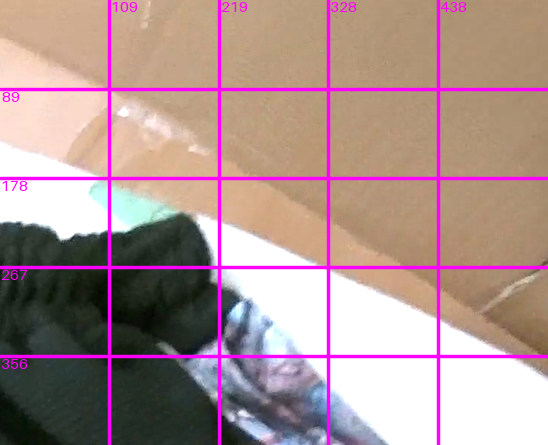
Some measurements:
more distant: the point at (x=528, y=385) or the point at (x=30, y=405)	the point at (x=528, y=385)
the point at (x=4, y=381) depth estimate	0.143 meters
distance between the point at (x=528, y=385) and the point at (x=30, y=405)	0.195 meters
